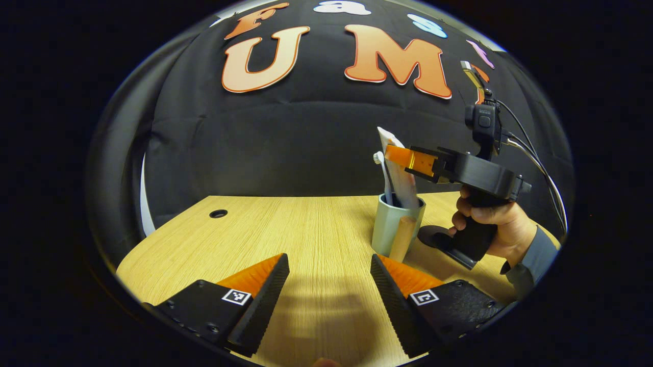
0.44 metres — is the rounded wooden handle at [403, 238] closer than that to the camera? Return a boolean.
True
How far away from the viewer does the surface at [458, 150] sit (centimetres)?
Somewhere near 45.4 centimetres.
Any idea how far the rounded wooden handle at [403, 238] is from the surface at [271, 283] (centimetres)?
approx 18.0 centimetres
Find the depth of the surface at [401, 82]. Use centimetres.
Depth: 35.8 centimetres.
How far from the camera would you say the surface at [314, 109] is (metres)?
Depth: 0.421 metres.
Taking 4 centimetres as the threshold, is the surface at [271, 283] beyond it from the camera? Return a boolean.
True
